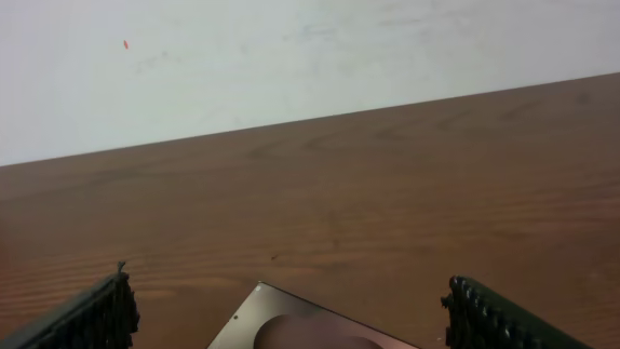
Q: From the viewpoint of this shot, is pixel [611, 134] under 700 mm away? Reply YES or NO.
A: YES.
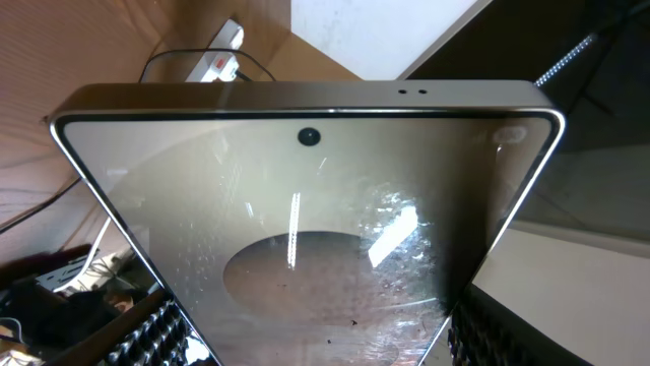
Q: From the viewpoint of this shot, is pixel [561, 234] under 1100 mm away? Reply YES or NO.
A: NO.
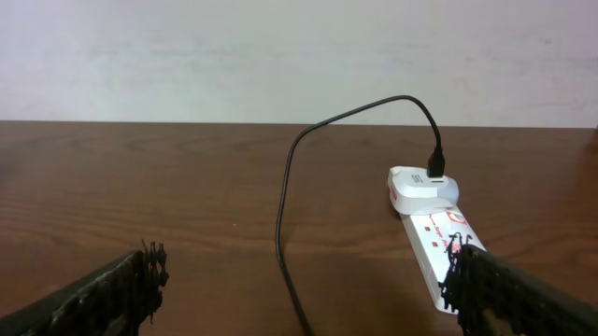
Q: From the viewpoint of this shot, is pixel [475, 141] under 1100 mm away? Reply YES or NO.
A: YES.
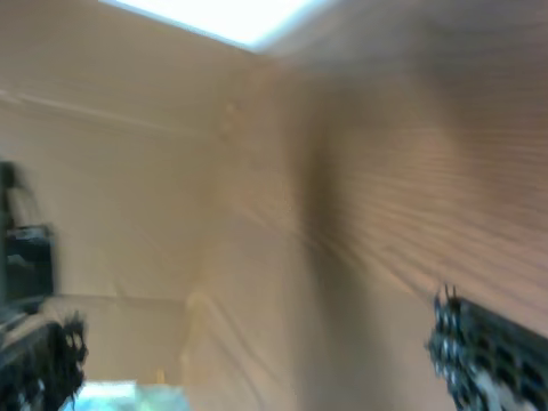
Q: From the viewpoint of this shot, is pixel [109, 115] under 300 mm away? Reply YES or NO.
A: NO.
